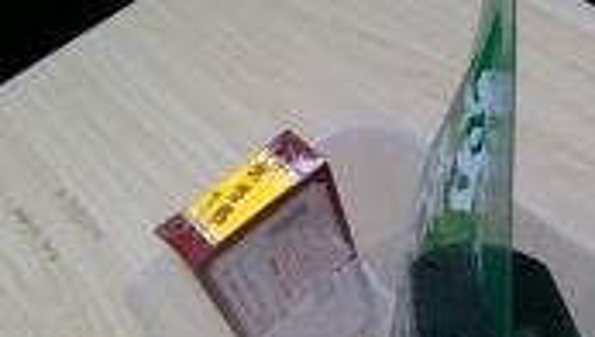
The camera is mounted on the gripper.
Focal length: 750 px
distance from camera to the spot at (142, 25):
21 in
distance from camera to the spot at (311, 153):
10 in
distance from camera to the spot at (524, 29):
18 in
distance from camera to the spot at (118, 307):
16 in
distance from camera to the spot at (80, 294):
16 in
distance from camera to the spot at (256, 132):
18 in
